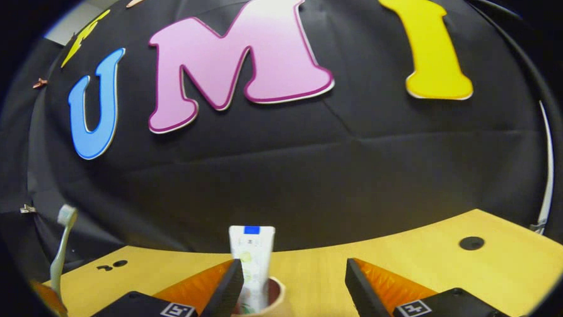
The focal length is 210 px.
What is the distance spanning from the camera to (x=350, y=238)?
1.238 feet

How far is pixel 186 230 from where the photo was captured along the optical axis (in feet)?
1.400

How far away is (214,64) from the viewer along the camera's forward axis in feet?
1.067

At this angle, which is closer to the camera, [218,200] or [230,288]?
[230,288]

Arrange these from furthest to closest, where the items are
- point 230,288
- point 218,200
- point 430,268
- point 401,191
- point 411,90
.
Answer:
point 218,200 → point 401,191 → point 411,90 → point 430,268 → point 230,288

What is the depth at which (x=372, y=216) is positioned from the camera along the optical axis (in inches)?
14.14

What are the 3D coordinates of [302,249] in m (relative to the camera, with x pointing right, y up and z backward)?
(0.045, -0.221, -0.397)

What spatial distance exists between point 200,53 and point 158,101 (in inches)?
5.33

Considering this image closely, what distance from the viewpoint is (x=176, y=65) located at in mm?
328

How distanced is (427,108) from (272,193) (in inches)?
14.00

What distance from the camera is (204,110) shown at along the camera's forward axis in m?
0.345

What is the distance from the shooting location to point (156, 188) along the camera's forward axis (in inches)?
15.67

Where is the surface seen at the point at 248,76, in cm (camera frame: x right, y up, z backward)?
(-5.9, 16.5, -32.8)

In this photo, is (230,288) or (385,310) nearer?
(385,310)

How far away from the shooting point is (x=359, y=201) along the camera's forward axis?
356mm

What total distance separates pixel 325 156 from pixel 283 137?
0.268 ft

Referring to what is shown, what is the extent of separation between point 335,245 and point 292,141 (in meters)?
0.252

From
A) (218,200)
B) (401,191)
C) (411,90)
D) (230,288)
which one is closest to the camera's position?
(230,288)

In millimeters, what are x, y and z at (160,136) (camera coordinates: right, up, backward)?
(-249, 56, -362)

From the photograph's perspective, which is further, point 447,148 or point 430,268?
point 447,148

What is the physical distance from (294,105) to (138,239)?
621 millimetres

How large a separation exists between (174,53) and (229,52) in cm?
12.6

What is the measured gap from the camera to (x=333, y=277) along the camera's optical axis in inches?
10.12
